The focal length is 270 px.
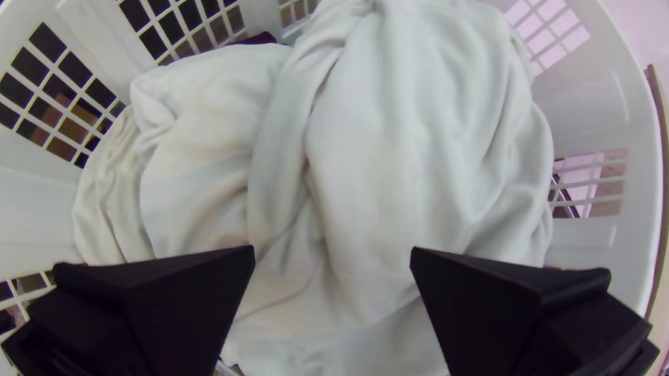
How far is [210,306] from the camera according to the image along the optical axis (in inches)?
2.80

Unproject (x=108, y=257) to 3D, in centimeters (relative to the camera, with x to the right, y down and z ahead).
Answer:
(-19.0, 6.0, 16.2)

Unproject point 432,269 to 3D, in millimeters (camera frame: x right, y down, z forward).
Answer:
(36, 30, 91)

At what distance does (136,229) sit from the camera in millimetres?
172

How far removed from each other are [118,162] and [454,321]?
261mm

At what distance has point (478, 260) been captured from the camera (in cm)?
7.3

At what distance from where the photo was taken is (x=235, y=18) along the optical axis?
0.224m

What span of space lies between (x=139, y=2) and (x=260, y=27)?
152 mm

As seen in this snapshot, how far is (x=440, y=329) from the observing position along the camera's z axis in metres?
0.081

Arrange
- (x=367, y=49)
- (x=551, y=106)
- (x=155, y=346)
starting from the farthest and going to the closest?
1. (x=551, y=106)
2. (x=367, y=49)
3. (x=155, y=346)

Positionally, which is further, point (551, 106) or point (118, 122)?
point (551, 106)

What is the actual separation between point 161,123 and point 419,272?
184mm

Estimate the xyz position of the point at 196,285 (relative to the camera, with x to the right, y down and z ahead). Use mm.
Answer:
(-39, 28, 65)

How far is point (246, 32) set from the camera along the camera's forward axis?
0.252 metres

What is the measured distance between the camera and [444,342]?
0.077m

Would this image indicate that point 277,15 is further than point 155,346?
Yes

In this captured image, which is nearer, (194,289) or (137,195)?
(194,289)

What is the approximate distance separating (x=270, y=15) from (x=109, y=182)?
0.797 feet

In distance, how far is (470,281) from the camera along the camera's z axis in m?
0.067

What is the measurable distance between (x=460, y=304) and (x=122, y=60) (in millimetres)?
268

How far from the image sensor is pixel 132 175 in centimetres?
18.1

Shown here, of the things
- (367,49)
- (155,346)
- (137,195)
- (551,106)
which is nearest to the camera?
(155,346)

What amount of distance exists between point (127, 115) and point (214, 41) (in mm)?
116
